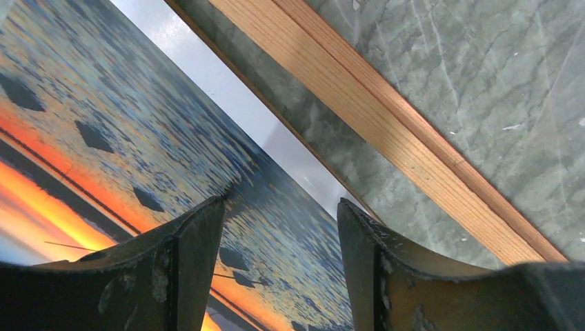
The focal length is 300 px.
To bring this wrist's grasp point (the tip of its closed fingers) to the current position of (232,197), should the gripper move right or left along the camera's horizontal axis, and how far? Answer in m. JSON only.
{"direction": "left", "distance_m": 0.026}

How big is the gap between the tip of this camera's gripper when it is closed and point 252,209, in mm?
21

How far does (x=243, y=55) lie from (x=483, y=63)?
9.8cm

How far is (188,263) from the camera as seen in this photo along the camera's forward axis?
9.9 cm

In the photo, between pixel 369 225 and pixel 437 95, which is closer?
pixel 369 225

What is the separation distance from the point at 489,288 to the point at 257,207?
0.424 ft

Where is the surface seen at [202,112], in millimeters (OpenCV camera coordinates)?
(-42, -25, 139)

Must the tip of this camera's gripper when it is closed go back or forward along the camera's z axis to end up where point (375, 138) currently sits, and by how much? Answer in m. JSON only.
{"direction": "back", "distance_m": 0.031}

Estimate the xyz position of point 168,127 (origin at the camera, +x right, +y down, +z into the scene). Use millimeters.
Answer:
(-60, -19, 144)

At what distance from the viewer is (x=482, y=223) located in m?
0.133

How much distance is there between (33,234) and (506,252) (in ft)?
0.888

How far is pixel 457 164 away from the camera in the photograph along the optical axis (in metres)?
0.134

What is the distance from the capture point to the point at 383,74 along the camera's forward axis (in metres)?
0.124

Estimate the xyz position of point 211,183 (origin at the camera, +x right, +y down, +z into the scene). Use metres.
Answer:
(-0.042, 0.008, 0.157)

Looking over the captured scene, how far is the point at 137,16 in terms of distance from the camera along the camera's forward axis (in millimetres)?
122

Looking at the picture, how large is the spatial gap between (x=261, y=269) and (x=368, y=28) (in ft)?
0.470

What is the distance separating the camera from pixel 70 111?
0.144m

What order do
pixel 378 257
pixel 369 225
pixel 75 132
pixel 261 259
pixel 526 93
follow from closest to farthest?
pixel 378 257 < pixel 369 225 < pixel 526 93 < pixel 75 132 < pixel 261 259

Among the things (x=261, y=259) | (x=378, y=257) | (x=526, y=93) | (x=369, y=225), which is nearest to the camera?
(x=378, y=257)

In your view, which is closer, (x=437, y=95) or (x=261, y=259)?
(x=437, y=95)

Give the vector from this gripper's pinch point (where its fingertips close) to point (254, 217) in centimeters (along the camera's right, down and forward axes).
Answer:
(-1.4, 1.0, 1.6)

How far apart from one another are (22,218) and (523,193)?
282mm

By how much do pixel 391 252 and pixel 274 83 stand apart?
0.086 m

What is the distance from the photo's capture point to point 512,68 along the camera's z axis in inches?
4.66

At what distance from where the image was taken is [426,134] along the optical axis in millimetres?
128

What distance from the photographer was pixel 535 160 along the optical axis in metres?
0.135

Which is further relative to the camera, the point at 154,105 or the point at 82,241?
the point at 82,241
